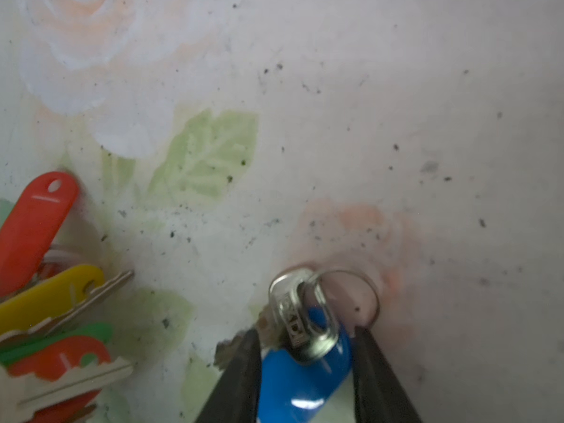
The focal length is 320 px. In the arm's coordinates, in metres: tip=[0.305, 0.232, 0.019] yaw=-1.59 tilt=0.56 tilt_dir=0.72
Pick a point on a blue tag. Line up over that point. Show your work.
Blue tag: pixel (297, 387)
Spot straight below the gripper: (305, 342)
Gap right in the image ~ -0.002 m
Gap up in the image ~ -0.012 m
Image right, in the arm's axes = (cos(yaw), sin(yaw)) = (cos(-1.59), sin(-1.59)) = (-0.019, -1.000)
Image up, in the arm's axes = (-sin(yaw), cos(yaw)) = (1.000, -0.019)
Move = gap right * image right + gap up * image up = -0.002 * (-0.019, -1.000) + (-0.012) * (1.000, -0.019) = (-0.012, 0.002) m
New position = tip + move = (0.305, 0.232) + (-0.012, 0.002) = (0.293, 0.234) m
Length of the move = sqrt((-0.012)**2 + 0.002**2) = 0.012 m
Already lined up (within 0.02 m)? 0.012 < 0.02, so yes
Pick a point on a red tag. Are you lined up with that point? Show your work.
Red tag: pixel (8, 267)
Spot straight below the gripper: (305, 342)
Gap right in the image ~ -0.116 m
Gap up in the image ~ 0.012 m
Image right, in the arm's axes = (cos(yaw), sin(yaw)) = (cos(-1.59), sin(-1.59)) = (-0.019, -1.000)
Image up, in the arm's axes = (-sin(yaw), cos(yaw)) = (1.000, -0.019)
Move = gap right * image right + gap up * image up = -0.116 * (-0.019, -1.000) + 0.012 * (1.000, -0.019) = (0.014, 0.116) m
New position = tip + move = (0.305, 0.232) + (0.014, 0.116) = (0.319, 0.348) m
Length of the move = sqrt(0.014**2 + 0.116**2) = 0.117 m
Lined up (within 0.02 m)? 0.117 >= 0.02, so no
